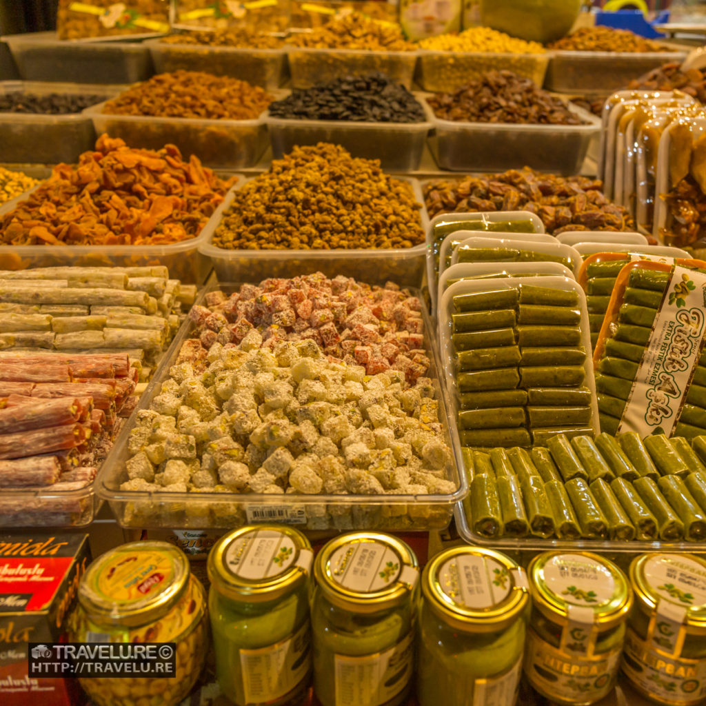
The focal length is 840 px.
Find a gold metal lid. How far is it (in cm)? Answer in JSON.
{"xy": [475, 589], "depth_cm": 51.9}
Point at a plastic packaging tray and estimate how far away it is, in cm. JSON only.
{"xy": [278, 505], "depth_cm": 60.2}
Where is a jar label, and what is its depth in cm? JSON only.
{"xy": [568, 671], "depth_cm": 53.2}
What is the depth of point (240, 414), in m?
0.647
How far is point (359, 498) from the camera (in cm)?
60.2
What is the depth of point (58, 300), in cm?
82.8
